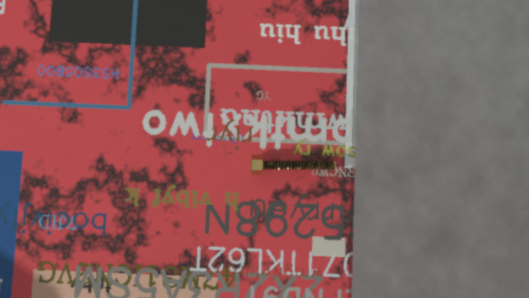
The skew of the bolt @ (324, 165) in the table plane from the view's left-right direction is 0°.
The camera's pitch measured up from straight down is 3°.
